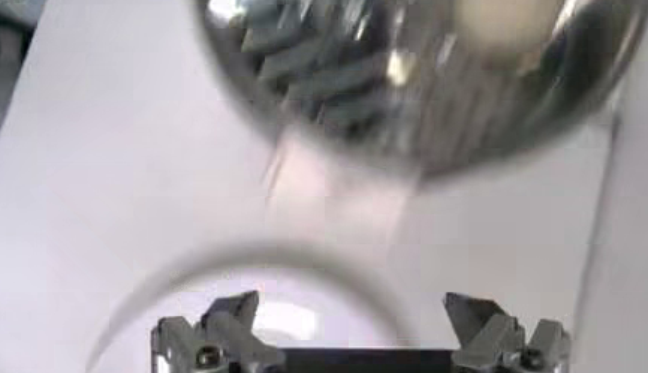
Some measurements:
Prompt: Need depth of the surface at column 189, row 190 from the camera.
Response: 0.474m

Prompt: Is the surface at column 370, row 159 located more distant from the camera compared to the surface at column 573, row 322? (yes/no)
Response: no

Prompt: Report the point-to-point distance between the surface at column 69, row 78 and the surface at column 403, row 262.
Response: 0.367m

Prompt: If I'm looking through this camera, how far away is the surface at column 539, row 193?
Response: 0.534m

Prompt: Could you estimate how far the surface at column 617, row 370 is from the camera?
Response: 0.505m

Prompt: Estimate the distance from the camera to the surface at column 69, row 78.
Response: 0.468m

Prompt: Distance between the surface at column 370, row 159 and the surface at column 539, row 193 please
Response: 0.310m

